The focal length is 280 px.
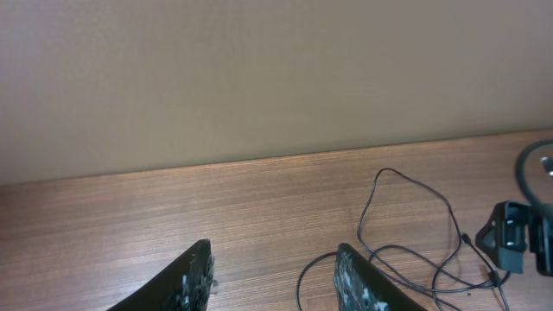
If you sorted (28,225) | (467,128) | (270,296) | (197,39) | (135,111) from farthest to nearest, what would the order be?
(467,128), (28,225), (135,111), (270,296), (197,39)

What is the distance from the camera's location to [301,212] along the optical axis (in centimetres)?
51.8

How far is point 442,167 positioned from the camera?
0.56 metres

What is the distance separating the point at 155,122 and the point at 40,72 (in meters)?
0.17

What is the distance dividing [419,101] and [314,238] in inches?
12.79

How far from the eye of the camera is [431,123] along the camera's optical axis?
583 millimetres

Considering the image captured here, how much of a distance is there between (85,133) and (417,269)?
62.4 cm

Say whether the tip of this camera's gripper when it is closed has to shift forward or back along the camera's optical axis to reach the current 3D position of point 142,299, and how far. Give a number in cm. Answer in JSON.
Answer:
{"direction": "back", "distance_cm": 3.8}

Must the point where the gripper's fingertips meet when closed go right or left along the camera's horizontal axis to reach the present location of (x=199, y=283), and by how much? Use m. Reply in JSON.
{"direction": "left", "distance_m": 0.021}

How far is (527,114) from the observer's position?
58.5 cm

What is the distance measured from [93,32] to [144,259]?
36.1cm

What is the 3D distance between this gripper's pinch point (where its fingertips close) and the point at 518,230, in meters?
0.30

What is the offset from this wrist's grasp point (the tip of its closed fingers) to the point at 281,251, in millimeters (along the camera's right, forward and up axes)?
(8, 379, -129)

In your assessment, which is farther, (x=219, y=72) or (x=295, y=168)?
(x=295, y=168)

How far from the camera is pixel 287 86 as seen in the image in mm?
478

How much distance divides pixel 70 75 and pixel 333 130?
0.46 m

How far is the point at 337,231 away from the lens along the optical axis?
1.612ft

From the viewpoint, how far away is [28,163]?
21.95 inches

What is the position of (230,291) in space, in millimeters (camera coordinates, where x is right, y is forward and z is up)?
(-73, 438, -213)

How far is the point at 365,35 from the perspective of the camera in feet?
1.38

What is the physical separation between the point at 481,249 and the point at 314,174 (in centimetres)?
30.6

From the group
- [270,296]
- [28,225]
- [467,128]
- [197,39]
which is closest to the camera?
[197,39]

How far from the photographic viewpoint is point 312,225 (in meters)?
0.50

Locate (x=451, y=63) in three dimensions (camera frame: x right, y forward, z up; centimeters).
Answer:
(29.6, 47.1, 15.7)

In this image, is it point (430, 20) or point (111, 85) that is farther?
point (111, 85)

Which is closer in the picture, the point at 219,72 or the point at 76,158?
the point at 219,72

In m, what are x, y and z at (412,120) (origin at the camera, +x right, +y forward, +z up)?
(0.278, 0.571, 0.073)
